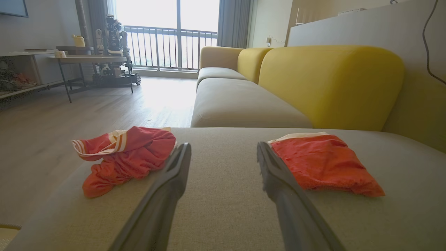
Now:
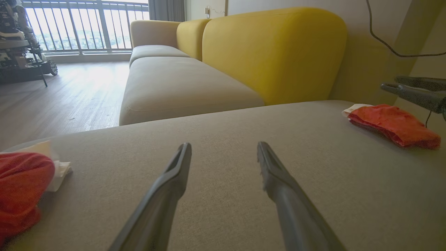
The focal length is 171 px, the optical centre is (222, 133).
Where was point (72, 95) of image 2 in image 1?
[150, 102]
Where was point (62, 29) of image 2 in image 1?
[148, 50]
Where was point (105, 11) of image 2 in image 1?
[182, 37]
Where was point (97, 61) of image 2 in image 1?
[169, 76]
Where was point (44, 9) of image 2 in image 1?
[138, 34]
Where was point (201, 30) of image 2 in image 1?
[261, 57]
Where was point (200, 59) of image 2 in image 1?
[257, 82]
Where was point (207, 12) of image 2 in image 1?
[269, 41]
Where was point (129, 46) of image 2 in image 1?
[196, 66]
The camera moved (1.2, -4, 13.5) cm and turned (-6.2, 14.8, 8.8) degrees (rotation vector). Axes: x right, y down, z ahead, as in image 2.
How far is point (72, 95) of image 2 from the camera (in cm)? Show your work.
In image 1: (150, 102)
Lens distortion: too large to triangulate
Depth by eye ≈ 157.8 cm
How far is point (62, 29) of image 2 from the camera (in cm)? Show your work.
In image 1: (148, 50)
Lens distortion: too large to triangulate
Depth by eye ≈ 281.9 cm
